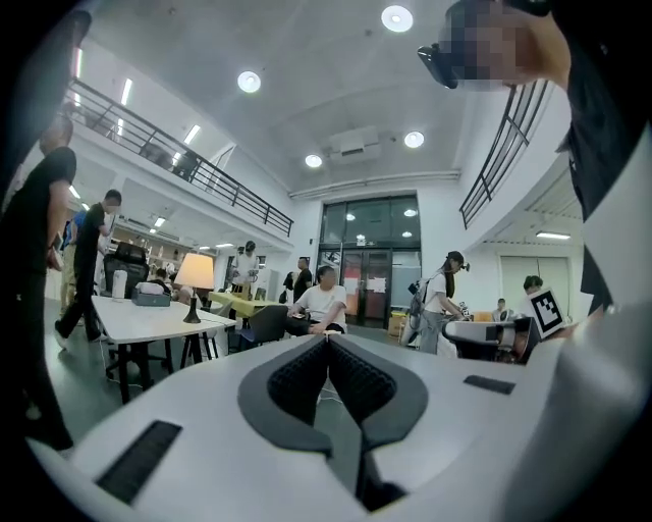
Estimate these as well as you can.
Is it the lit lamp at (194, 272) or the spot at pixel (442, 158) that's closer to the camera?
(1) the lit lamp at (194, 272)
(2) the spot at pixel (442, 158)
1
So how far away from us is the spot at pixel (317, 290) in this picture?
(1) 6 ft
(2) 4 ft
1
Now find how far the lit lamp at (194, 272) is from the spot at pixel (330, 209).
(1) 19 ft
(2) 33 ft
1
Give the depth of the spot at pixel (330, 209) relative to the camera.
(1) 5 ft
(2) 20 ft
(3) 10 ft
2
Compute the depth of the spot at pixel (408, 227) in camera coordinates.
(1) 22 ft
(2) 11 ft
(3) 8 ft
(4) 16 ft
4
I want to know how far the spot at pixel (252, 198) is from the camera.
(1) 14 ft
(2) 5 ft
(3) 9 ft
1
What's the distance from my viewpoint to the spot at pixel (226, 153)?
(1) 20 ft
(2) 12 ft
2
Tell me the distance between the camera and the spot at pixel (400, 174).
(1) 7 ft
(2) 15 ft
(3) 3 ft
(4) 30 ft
2
